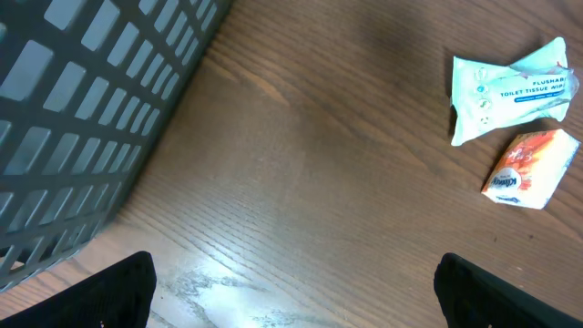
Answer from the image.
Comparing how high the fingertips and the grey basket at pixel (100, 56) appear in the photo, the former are lower.
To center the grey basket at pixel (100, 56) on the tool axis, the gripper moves 107mm to the left and 55mm up.
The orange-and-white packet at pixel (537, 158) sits 282mm from the gripper's fingertips.
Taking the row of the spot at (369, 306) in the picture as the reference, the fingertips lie above it.
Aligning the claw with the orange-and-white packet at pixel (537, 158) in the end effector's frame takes 222mm to the right and 40mm down.
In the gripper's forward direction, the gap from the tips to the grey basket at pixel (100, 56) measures 101mm.
